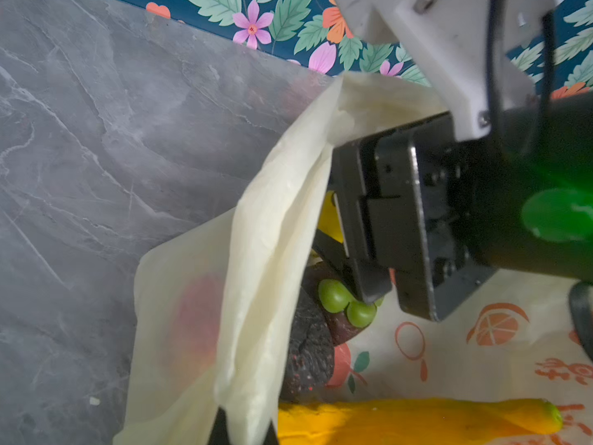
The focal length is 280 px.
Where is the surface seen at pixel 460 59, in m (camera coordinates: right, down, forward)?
(0.055, -0.053, 0.109)

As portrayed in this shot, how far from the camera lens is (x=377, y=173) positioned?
11.7 centimetres

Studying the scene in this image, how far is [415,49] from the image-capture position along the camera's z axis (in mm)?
113

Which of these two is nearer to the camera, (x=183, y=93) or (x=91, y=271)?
(x=91, y=271)

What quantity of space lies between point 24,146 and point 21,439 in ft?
0.611

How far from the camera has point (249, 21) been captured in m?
0.395

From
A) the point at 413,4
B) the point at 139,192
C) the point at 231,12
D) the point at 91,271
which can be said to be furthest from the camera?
the point at 231,12

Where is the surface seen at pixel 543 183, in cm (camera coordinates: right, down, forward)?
(7.2, -1.1, 9.8)

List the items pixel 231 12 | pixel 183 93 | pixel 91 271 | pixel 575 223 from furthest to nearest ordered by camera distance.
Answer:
pixel 231 12 > pixel 183 93 > pixel 91 271 > pixel 575 223

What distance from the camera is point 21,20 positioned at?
234mm

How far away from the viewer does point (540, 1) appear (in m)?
0.110

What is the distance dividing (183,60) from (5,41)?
16.8 centimetres

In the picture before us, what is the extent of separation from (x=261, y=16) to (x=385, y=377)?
43.6cm

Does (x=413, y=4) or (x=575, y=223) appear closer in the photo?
(x=575, y=223)

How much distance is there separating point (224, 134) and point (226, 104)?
0.047 metres

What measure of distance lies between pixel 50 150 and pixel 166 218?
10.4cm

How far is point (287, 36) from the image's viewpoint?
42.5 cm

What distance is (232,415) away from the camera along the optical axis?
70 mm

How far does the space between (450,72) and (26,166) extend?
26.2 centimetres

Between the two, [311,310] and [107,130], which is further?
[107,130]

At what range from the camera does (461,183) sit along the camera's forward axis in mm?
115

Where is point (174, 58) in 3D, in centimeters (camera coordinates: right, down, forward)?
(-14.5, -18.1, 31.0)

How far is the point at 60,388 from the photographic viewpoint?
13.2cm
